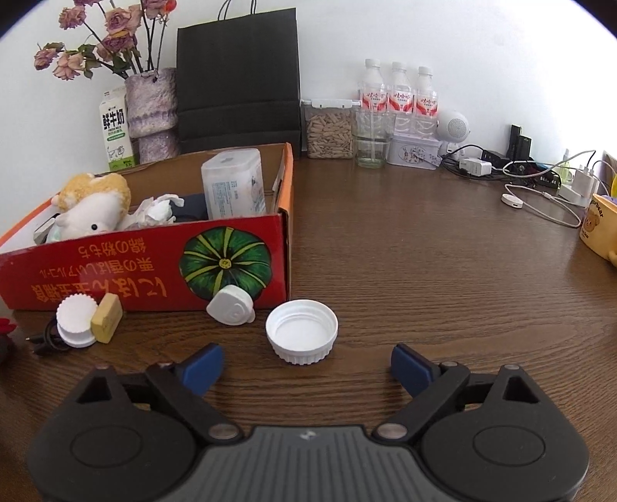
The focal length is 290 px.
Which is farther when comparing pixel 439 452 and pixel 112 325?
pixel 112 325

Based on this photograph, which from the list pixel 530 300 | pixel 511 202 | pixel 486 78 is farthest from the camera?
pixel 486 78

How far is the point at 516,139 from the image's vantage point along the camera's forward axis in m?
0.537

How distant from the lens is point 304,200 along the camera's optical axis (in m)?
0.354

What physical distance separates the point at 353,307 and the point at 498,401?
0.452 ft

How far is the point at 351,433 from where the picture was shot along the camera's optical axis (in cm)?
5.4

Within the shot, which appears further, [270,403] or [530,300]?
[530,300]

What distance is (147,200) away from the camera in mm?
329

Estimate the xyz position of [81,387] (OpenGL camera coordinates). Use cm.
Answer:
(-6.8, -3.3, -6.1)

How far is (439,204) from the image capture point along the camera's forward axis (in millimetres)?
353

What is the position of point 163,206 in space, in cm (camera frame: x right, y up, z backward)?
(-11.0, 5.5, -19.3)

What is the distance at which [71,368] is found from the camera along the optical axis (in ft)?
0.470

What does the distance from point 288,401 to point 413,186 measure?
383 millimetres

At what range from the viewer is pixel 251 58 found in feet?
1.360

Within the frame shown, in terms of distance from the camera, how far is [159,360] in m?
0.158

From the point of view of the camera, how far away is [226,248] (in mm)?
160

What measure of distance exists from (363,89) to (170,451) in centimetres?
64.2

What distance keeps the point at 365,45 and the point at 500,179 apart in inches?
16.43

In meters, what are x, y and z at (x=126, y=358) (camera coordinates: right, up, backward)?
(-0.120, -0.053, -0.157)

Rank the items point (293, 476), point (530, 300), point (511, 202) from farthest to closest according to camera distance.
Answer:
point (511, 202) → point (530, 300) → point (293, 476)

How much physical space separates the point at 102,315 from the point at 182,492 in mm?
172

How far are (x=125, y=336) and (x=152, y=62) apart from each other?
562mm
